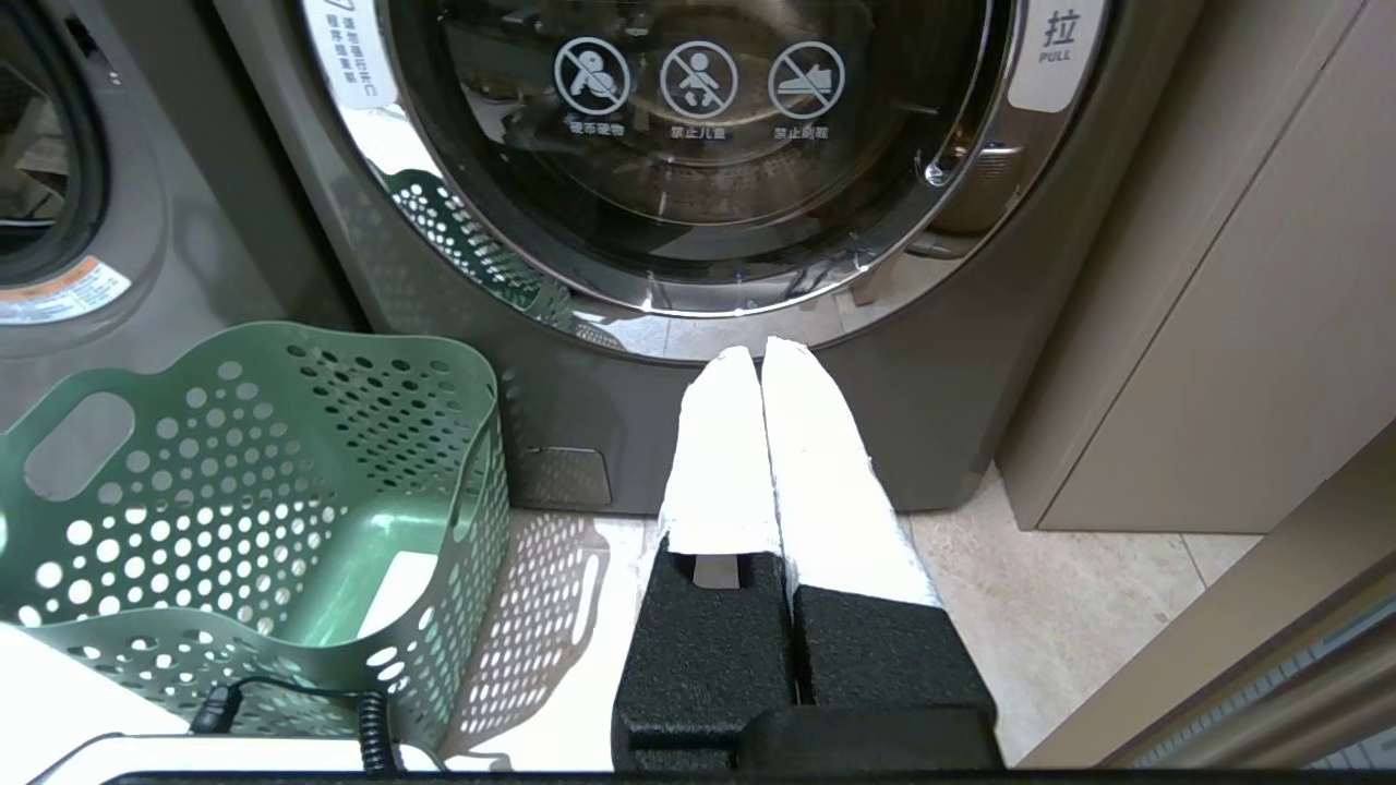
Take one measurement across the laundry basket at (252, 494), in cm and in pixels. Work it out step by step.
Physical size ≈ 32.7 cm
Edge pixels: (230, 680), (273, 323)
Apparent size = √((273 − 230)² + (680 − 323)²) = 360 px
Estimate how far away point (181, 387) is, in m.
0.657
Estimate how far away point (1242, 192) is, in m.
0.527
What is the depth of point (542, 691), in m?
0.747
